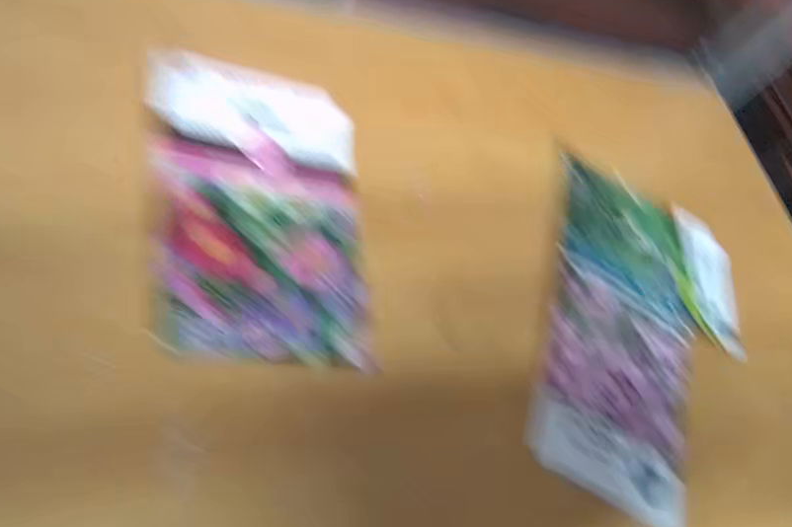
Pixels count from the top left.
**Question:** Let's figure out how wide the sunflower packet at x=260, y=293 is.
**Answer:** 11.9 cm

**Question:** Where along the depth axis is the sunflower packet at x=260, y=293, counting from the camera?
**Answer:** Roughly 35.3 cm.

